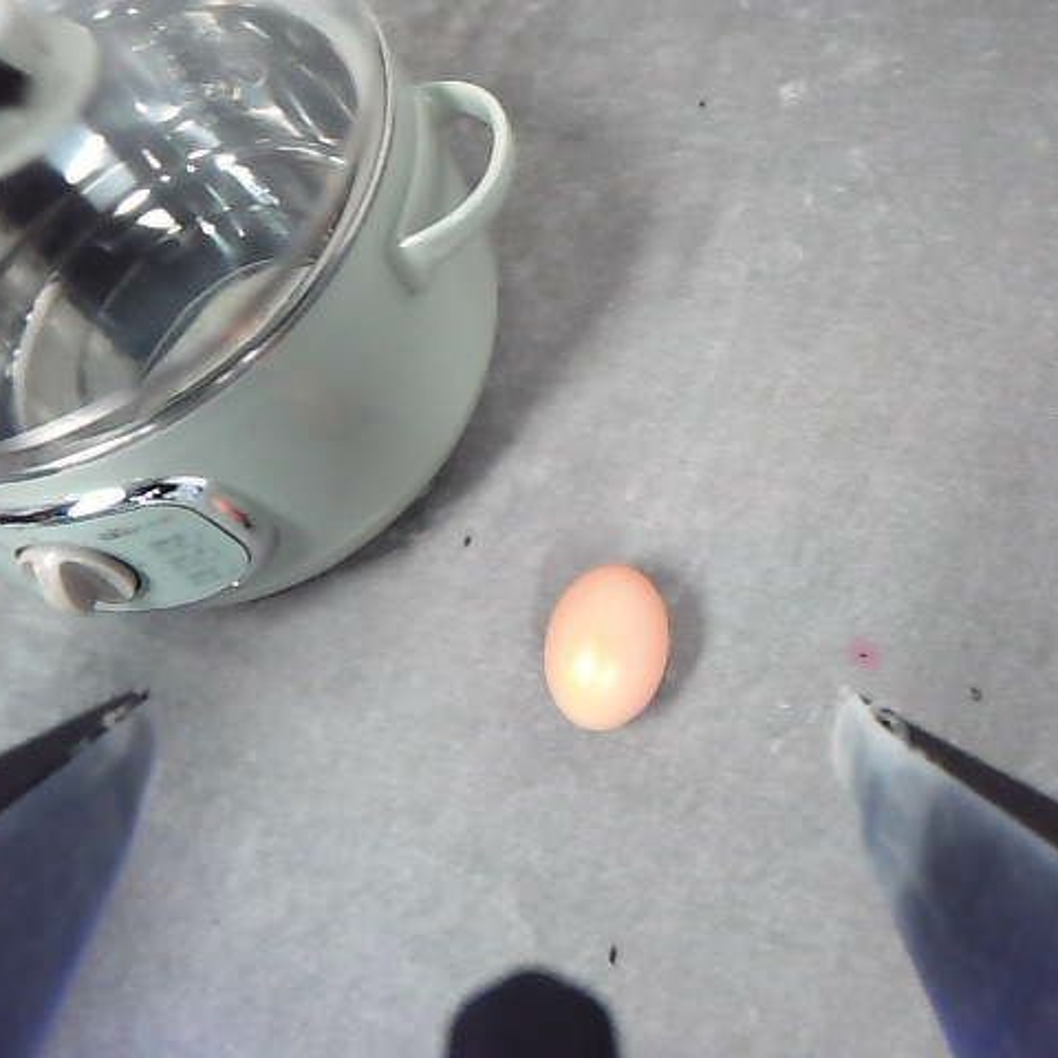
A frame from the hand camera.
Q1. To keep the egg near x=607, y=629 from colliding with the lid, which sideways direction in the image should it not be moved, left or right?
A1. left

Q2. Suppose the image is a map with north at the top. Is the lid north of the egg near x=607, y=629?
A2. yes

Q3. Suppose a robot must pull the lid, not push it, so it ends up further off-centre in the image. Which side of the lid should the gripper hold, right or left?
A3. left

